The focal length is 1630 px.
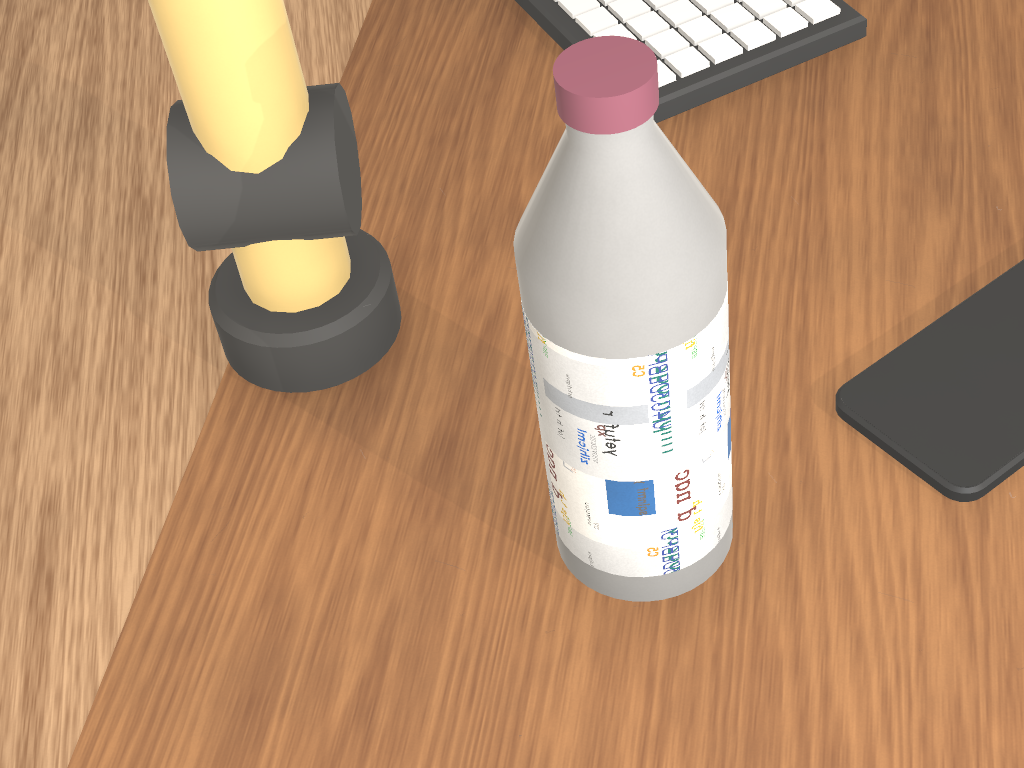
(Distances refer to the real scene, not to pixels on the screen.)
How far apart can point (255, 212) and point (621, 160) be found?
20.1 centimetres

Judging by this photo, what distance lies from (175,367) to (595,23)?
11.11 inches

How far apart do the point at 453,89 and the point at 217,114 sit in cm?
24.9

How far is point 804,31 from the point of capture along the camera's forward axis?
0.808 m

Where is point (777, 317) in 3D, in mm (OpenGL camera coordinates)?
(113, 28, -692)

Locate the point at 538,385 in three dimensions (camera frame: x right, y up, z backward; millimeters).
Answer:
(9, -1, -545)

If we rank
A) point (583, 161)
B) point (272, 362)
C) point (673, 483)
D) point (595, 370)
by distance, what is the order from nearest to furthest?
point (583, 161), point (595, 370), point (673, 483), point (272, 362)

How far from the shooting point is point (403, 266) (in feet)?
2.432

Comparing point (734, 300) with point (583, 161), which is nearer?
point (583, 161)

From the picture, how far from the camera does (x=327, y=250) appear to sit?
2.178ft

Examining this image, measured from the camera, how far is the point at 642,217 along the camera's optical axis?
48.3cm

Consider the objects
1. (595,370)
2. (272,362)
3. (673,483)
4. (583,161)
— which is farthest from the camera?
(272,362)

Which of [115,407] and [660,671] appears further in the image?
[115,407]

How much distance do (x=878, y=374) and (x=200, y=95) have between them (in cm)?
28.5

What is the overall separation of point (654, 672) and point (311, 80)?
40.8 cm

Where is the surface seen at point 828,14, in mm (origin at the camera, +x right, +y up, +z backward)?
(157, 184, -811)

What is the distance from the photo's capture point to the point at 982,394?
63.9 cm

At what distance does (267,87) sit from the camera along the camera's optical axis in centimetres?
59.6

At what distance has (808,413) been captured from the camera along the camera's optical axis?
25.71 inches

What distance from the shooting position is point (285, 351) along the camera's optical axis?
0.670 m

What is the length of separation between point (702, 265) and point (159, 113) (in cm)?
43.7

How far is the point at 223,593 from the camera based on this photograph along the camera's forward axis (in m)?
0.623
